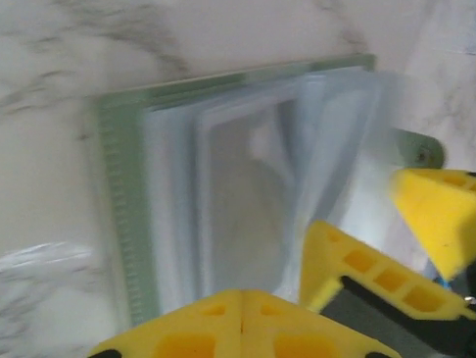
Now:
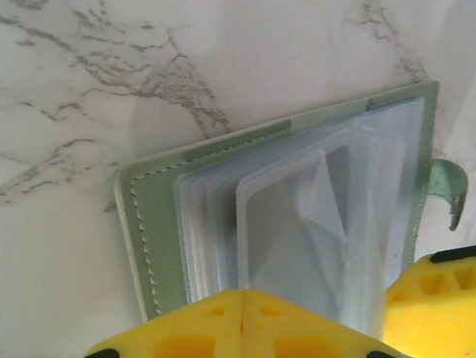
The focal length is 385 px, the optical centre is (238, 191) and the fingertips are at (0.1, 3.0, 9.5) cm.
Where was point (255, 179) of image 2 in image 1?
[213, 120]
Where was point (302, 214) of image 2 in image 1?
[253, 155]
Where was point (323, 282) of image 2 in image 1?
[271, 217]
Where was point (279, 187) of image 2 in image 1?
[234, 129]
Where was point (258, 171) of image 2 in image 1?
[216, 113]
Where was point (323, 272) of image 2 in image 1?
[272, 208]
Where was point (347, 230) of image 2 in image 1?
[294, 174]
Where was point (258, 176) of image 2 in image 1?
[216, 118]
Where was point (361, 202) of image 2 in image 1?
[308, 150]
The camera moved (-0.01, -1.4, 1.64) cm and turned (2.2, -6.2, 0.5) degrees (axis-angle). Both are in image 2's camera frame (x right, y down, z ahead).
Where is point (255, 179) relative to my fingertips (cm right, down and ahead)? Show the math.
In image 1: (213, 120)
Lens distortion: small
Without the rotation = (213, 120) rotated by (-2.2, 6.2, -0.5) degrees = (254, 135)
Disparity in y = 135 − 179 = -44 px
Pixels from centre = 135 − 191 = -56 px
Depth = (focal length × move down − pixels from centre × move ahead) ÷ disparity = (385 × (-1.4) − (-56) × 1.64) ÷ (-44) = (-539 − (-91.84)) ÷ (-44) = -447.16 ÷ (-44) = 10.2 cm
Right of the camera = (x − centre x) × depth ÷ focal length = (255 − 238) × 10.2 ÷ 385 = 0.5 cm
Down from the camera = (y − centre y) × depth ÷ focal length = (179 − 191) × 10.2 ÷ 385 = -0.3 cm
From the fingertips = (right, down, depth) − fingertips = (0.5, -0.3, 10.2) − (0.1, 3.0, 9.5) = (0.4, -3.3, 0.7) cm
Between the fingers? no
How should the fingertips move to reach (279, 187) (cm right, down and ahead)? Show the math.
In image 1: (234, 129)
Lens distortion: small
Without the rotation = (234, 129) rotated by (-2.2, 6.2, -0.5) degrees = (275, 144)
Disparity in y = 144 − 187 = -43 px
Pixels from centre = 144 − 191 = -47 px
Depth = (focal length × move down − pixels from centre × move ahead) ÷ disparity = (385 × (-1.4) − (-47) × 1.64) ÷ (-43) = (-539 − (-77.08)) ÷ (-43) = -461.92 ÷ (-43) = 10.7 cm
Right of the camera = (x − centre x) × depth ÷ focal length = (279 − 238) × 10.7 ÷ 385 = 1.1 cm
Down from the camera = (y − centre y) × depth ÷ focal length = (187 − 191) × 10.7 ÷ 385 = -0.1 cm
From the fingertips = (right, down, depth) − fingertips = (1.1, -0.1, 10.7) − (0.1, 3.0, 9.5) = (1.0, -3.1, 1.2) cm
Between the fingers? no
